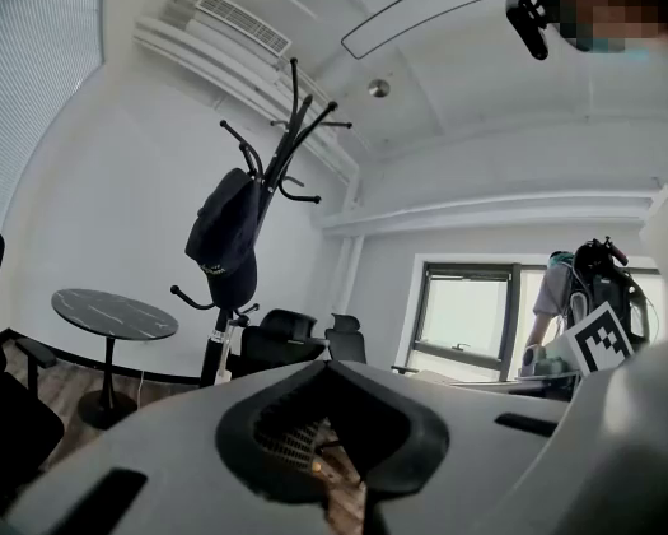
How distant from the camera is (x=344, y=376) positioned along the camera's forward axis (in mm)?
90

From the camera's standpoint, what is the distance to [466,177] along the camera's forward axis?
166.6 centimetres

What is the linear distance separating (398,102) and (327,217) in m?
1.591

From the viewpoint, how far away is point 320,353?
1.142 metres

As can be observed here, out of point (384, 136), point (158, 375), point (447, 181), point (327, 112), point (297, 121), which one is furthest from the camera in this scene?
point (384, 136)

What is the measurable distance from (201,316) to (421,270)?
7.220 feet

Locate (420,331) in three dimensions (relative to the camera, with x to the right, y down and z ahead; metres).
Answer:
(0.903, 0.666, 1.862)

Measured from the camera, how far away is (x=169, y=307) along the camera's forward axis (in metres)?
1.261

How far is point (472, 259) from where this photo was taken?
1.622 meters

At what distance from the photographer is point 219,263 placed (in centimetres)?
30.0

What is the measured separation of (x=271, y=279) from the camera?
1977mm

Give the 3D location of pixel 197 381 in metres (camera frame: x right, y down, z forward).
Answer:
(-1.228, 1.046, 1.363)

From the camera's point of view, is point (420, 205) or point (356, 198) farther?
point (356, 198)

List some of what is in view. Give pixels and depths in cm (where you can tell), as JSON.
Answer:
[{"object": "white umbrella", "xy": [223, 376]}, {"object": "rack", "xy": [286, 134], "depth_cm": 46.2}]

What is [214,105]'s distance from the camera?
144.0cm

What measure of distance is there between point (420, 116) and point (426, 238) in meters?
1.455

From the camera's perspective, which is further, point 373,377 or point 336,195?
point 336,195

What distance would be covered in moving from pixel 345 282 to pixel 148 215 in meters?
2.001
